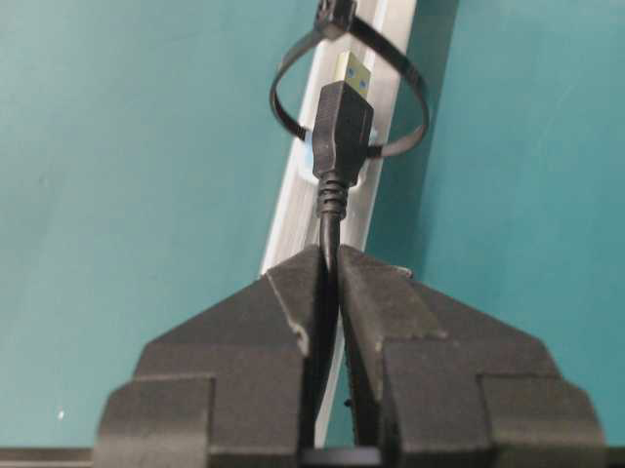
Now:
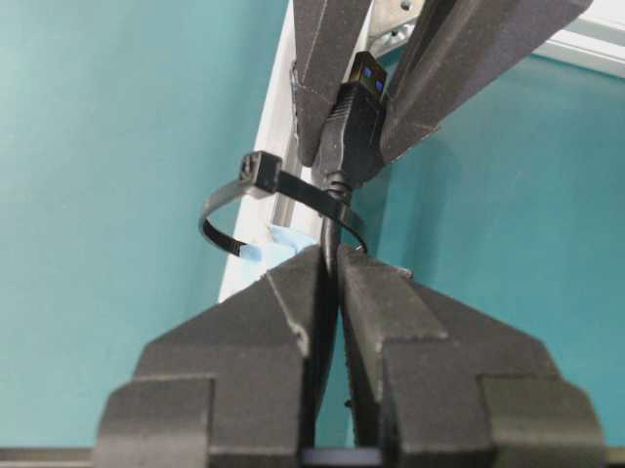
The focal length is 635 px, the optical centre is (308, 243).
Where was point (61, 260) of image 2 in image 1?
[123, 152]
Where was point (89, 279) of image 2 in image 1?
[150, 169]
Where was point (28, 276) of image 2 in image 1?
[93, 165]
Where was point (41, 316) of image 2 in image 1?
[105, 202]
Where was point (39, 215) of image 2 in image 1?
[102, 109]
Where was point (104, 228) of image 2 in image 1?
[163, 123]
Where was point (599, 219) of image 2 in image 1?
out of view
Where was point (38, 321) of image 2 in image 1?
[103, 207]
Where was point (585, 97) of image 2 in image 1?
out of view
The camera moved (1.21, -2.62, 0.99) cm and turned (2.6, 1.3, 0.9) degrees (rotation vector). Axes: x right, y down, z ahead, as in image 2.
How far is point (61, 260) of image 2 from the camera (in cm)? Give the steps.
Match in image 1: (123, 152)
Lens distortion: small
Corrected for the turn = (123, 152) rotated by (-2.6, -1.3, -0.9) degrees = (107, 184)
Shift in y = 184 − 260 = -76 px
Pixels from centre = 184 − 243 = -59 px
Depth = (focal length × move down − pixels from centre × move ahead) ÷ shift = (635 × (-2.62) − (-59) × 0.99) ÷ (-76) = (-1663.7 − (-58.41)) ÷ (-76) = -1605.29 ÷ (-76) = 21.1 cm
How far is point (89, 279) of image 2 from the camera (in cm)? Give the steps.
Match in image 1: (150, 169)
Lens distortion: small
Corrected for the turn = (150, 169) rotated by (-2.6, -1.3, -0.9) degrees = (134, 200)
Shift in y = 200 − 279 = -79 px
Pixels from centre = 200 − 243 = -43 px
Depth = (focal length × move down − pixels from centre × move ahead) ÷ shift = (635 × (-2.62) − (-43) × 0.99) ÷ (-79) = (-1663.7 − (-42.57)) ÷ (-79) = -1621.13 ÷ (-79) = 20.5 cm
